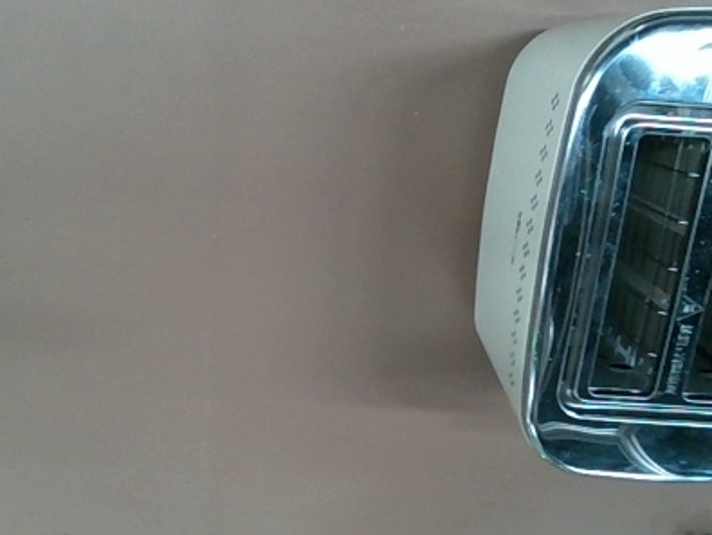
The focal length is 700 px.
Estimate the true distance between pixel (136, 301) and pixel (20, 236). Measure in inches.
3.9 in.
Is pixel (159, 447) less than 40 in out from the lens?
Yes.
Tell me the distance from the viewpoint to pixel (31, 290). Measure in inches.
21.3 in.
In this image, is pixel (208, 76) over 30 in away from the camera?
No.
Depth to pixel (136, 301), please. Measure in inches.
21.4 in.
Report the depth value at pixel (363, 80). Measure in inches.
19.7 in.
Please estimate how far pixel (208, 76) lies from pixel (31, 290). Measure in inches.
8.6 in.
